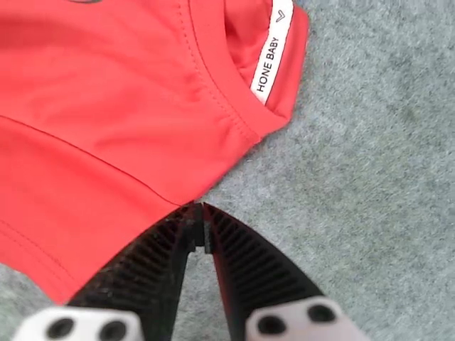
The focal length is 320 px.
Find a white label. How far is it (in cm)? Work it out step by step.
Position in the image: (271, 55)
Endpoints: (262, 48), (282, 53)
Apparent size = sqrt((282 - 262)^2 + (53 - 48)^2) = 21 px
Physical size ≈ 1.0 cm
Distance from the camera = focal length * physical size / apparent size = 320 * 1.0 / 21 = 15.2 cm
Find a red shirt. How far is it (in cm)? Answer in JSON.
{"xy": [130, 106], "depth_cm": 16.9}
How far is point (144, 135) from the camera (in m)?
0.173
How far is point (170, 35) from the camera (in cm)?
16.2
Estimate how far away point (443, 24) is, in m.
0.180
